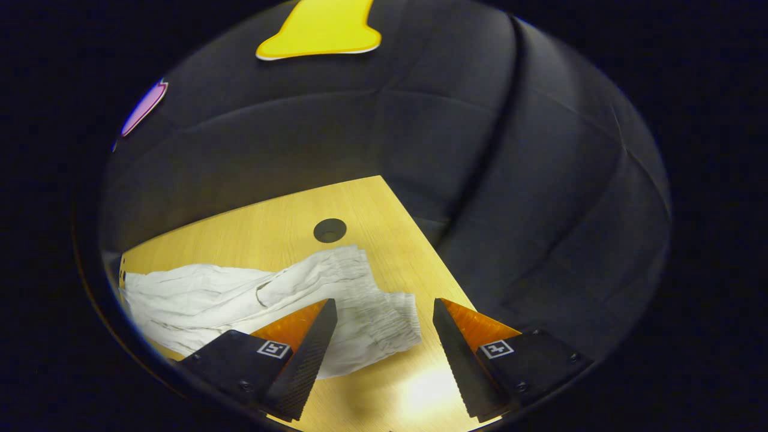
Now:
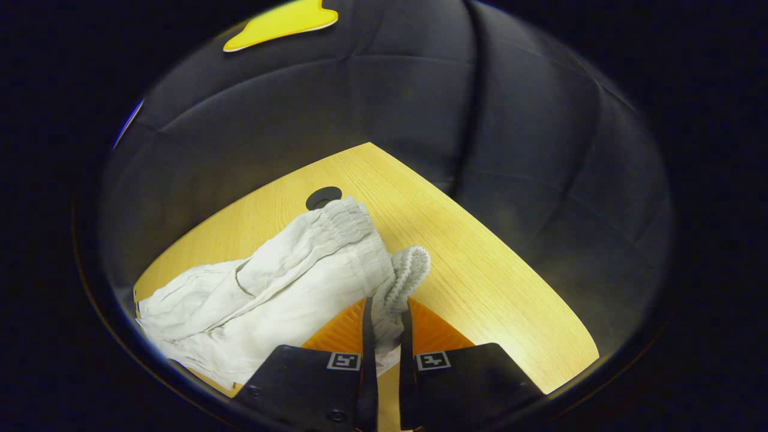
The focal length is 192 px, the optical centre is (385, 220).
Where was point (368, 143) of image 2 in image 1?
[378, 176]
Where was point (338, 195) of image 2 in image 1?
[343, 229]
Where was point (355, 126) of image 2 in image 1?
[370, 157]
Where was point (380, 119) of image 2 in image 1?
[395, 157]
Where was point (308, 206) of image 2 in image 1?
[315, 234]
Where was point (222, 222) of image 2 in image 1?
[230, 222]
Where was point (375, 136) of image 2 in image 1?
[386, 169]
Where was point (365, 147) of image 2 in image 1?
[374, 180]
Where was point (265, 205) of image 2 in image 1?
[274, 219]
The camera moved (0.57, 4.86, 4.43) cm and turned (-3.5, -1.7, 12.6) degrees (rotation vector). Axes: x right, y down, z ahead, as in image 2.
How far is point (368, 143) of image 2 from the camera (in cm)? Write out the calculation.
In image 1: (378, 176)
Lens distortion: too large to triangulate
Depth by eye ≈ 36.6 cm
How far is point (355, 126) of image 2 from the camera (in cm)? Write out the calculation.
In image 1: (370, 157)
Lens distortion: too large to triangulate
Depth by eye ≈ 31.9 cm
